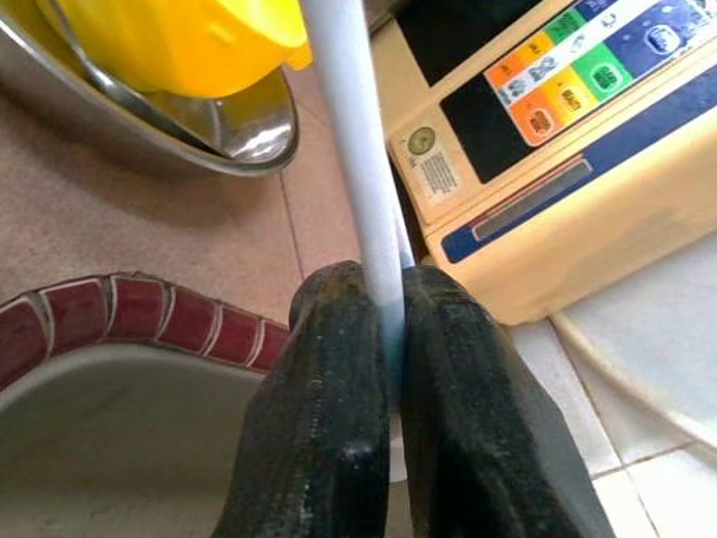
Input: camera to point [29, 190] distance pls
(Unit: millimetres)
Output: 142 millimetres.
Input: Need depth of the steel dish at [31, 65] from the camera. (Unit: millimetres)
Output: 135 millimetres.
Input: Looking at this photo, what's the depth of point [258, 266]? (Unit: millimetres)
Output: 215 millimetres.
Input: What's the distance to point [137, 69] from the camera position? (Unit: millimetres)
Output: 168 millimetres.
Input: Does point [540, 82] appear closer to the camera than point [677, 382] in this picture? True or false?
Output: True.
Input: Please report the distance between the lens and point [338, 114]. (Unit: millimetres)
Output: 71 millimetres.
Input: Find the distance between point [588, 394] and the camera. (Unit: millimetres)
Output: 416 millimetres.
